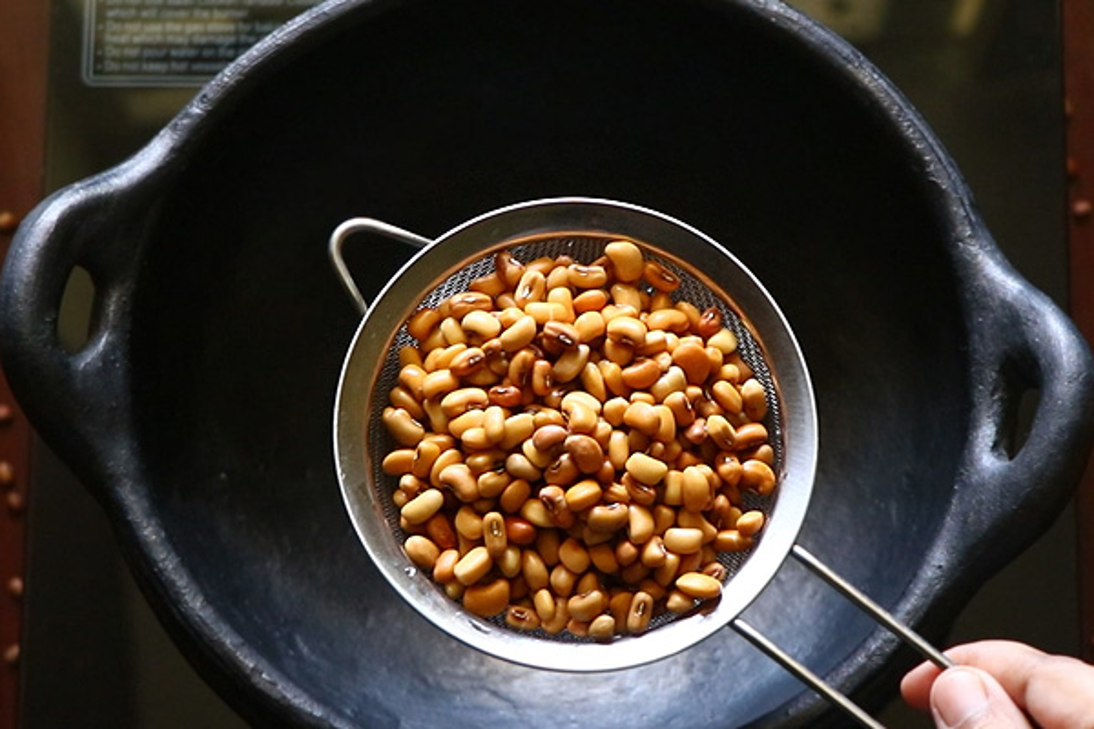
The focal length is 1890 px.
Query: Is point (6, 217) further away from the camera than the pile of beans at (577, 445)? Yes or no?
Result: yes
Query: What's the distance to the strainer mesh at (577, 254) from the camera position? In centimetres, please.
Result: Roughly 57 centimetres from the viewpoint.
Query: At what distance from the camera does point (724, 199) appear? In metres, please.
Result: I'd say 0.59 metres.
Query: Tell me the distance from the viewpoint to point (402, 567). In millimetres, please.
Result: The depth is 534 millimetres.
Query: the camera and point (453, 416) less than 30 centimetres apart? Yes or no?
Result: no
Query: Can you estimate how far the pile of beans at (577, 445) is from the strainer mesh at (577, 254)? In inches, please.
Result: Looks like 3 inches.
